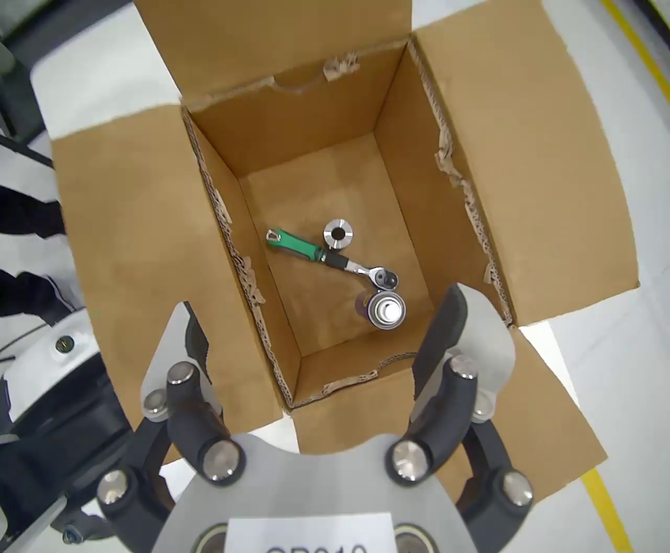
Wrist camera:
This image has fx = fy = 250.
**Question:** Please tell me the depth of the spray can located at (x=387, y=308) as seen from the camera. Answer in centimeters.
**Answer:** 28.2

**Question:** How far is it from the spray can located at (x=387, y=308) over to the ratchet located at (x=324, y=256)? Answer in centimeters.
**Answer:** 12.9

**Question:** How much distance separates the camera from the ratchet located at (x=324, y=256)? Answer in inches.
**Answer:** 14.5

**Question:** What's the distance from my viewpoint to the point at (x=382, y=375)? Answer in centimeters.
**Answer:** 22.7

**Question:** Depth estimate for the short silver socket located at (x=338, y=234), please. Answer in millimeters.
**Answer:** 346

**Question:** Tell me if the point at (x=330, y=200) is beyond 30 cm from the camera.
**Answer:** Yes

